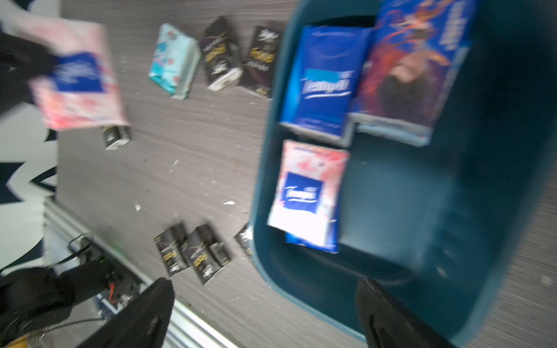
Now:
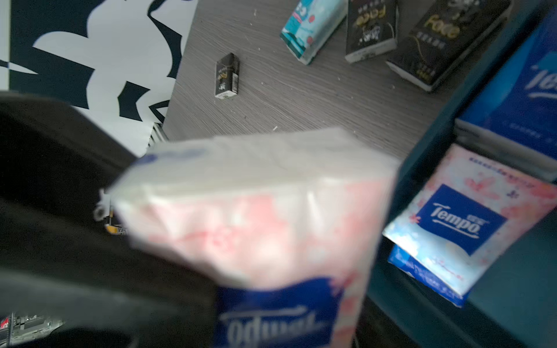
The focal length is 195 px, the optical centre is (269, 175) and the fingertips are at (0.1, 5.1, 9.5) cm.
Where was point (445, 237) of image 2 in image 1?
[300, 209]
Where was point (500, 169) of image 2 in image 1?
[311, 149]
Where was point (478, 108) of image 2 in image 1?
[286, 111]
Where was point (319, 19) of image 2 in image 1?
[178, 61]
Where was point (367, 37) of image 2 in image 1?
[217, 70]
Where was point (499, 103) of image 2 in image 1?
[294, 105]
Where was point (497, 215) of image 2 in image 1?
[319, 181]
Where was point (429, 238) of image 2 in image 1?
[293, 214]
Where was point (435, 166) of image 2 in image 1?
[280, 159]
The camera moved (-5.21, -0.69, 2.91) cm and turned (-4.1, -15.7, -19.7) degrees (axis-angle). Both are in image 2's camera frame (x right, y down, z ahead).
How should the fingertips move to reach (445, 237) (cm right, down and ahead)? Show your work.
Match in image 1: (300, 209)
Lens distortion: small
Corrected for the turn = (300, 209) rotated by (4.1, 15.7, 19.7) degrees = (345, 215)
Shift in x = 345 - 445 = -100 px
Pixels from centre = 345 - 269 = 76 px
Depth = (focal length * move right - pixels from centre * move ahead) / shift = (195 * (-5.21) - 76 * 2.91) / (-100) = (-1015.95 - 221.16) / (-100) = -1237.11 / (-100) = 12.4 cm
Right of the camera ~ 11.2 cm
Down from the camera ~ 3.7 cm
Offset = (right, down, depth) - fingertips = (11.2, 3.7, 12.4) - (0.1, 5.1, 9.5) = (11.1, -1.4, 2.9) cm
Between the fingers? no
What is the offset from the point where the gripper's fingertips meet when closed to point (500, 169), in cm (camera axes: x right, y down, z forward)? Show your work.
Match in image 1: (311, 149)
Lens distortion: small
Corrected for the turn = (311, 149) rotated by (4.1, 15.7, 19.7) degrees = (382, 159)
Shift in x = 382 - 500 = -118 px
Pixels from centre = 382 - 269 = 113 px
Depth = (focal length * move right - pixels from centre * move ahead) / shift = (195 * (-5.21) - 113 * 2.91) / (-118) = (-1015.95 - 328.83) / (-118) = -1344.78 / (-118) = 11.4 cm
Right of the camera = (x - centre x) * depth / focal length = (500 - 269) * 11.4 / 195 = 13.5 cm
Down from the camera = (y - centre y) * depth / focal length = (169 - 175) * 11.4 / 195 = -0.4 cm
Offset = (right, down, depth) - fingertips = (13.5, -0.4, 11.4) - (0.1, 5.1, 9.5) = (13.4, -5.5, 1.9) cm
Between the fingers? no
